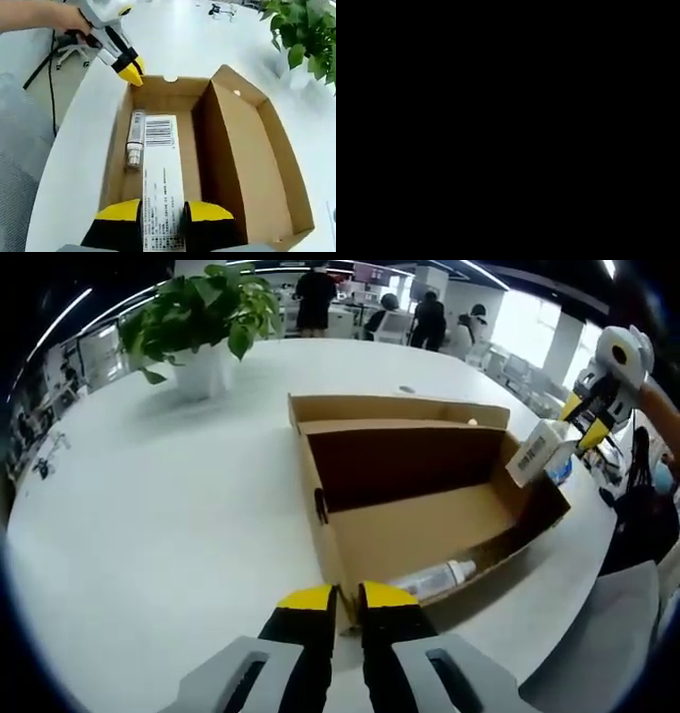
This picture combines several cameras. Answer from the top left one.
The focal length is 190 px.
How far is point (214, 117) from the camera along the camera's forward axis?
1.027 feet

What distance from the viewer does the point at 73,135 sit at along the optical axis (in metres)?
0.341

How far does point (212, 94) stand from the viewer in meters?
0.329

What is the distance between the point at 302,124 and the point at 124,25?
780 mm

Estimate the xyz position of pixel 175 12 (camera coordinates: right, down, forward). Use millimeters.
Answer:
(46, -648, 931)

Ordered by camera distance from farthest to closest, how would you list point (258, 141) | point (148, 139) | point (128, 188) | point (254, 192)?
point (258, 141) > point (128, 188) > point (254, 192) > point (148, 139)

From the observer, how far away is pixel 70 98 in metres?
1.521

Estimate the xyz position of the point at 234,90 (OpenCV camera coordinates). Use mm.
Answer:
(138, -73, 369)

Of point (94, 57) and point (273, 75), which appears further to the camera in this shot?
point (94, 57)

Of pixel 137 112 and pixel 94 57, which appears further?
pixel 94 57

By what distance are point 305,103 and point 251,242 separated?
19.74 inches

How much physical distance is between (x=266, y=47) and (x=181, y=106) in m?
0.619

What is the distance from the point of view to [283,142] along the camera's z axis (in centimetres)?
31.5

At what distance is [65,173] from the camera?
28.7cm

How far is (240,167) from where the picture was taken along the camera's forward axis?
9.00 inches

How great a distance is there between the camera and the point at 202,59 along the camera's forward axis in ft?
1.861

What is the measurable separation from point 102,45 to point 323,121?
0.617 m

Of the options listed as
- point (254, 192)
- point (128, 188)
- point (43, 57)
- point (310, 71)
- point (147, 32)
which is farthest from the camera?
point (43, 57)

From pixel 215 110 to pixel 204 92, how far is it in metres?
0.062

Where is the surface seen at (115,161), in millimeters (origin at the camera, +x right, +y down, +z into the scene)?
(-68, 47, 238)

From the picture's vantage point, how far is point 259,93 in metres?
0.375

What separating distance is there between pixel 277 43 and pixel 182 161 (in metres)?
0.510

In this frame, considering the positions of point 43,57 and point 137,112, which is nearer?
point 137,112
